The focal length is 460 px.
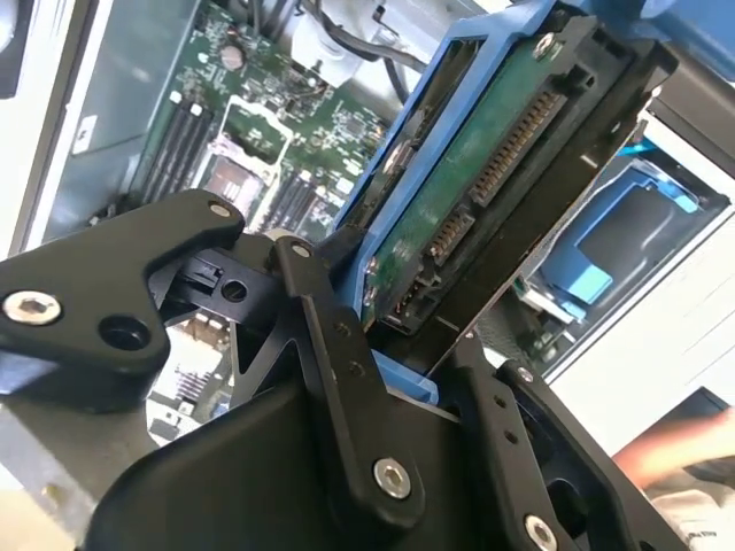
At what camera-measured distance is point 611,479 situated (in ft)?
0.309

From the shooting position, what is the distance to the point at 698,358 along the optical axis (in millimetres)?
553

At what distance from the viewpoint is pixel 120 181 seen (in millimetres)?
455

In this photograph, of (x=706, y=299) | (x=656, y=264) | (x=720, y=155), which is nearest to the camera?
(x=720, y=155)

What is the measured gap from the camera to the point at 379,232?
0.435 ft

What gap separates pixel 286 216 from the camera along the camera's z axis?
0.484m

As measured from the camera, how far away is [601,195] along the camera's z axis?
35.8 centimetres

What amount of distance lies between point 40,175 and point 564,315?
401mm

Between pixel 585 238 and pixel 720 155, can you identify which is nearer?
pixel 720 155

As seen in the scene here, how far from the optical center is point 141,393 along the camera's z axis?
66 mm

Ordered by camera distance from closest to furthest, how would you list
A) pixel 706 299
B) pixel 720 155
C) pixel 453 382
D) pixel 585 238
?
1. pixel 453 382
2. pixel 720 155
3. pixel 585 238
4. pixel 706 299

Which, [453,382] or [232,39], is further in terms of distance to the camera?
[232,39]

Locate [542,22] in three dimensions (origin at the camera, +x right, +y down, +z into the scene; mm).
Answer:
(42, -59, 106)

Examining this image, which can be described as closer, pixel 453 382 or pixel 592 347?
pixel 453 382

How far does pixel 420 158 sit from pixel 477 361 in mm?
59

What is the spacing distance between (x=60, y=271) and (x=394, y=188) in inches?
4.02

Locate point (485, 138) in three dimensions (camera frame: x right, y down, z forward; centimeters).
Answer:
(2.8, -3.2, 10.8)

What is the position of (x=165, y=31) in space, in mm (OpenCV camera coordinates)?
(-164, -199, 371)

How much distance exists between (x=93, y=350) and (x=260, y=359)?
0.043 metres

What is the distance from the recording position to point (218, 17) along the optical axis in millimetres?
412

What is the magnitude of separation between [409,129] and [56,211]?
319 millimetres

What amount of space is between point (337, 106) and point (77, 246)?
392 millimetres

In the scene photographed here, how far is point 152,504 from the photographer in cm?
5.4
